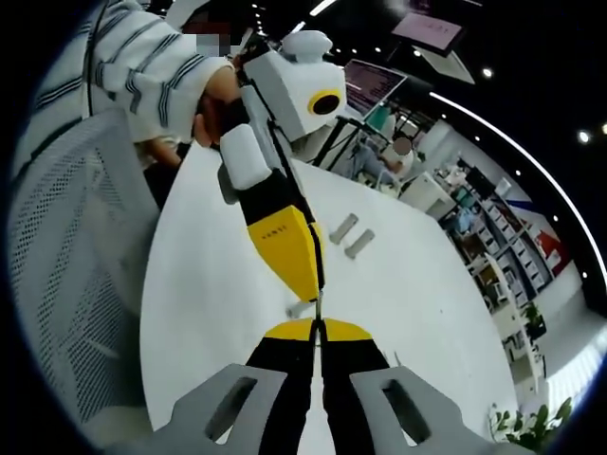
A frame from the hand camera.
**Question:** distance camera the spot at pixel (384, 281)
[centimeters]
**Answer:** 37.7 cm.

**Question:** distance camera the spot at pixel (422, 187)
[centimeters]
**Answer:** 301.0 cm.

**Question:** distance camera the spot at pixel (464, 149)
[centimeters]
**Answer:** 404.4 cm.

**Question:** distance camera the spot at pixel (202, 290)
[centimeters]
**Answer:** 19.5 cm.

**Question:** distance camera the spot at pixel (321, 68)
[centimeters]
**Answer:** 10.6 cm.

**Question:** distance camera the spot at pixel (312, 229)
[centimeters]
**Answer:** 13.6 cm.

